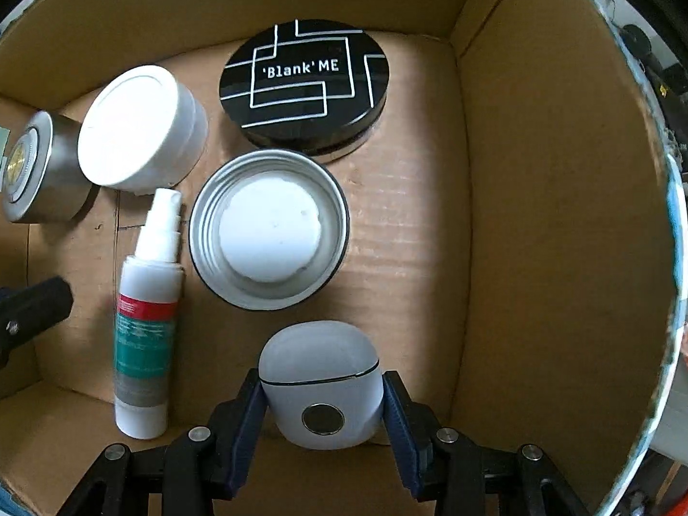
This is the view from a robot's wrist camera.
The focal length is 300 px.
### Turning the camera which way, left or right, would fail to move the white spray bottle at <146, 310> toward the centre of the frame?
right

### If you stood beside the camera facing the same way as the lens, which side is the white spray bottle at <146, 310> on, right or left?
left

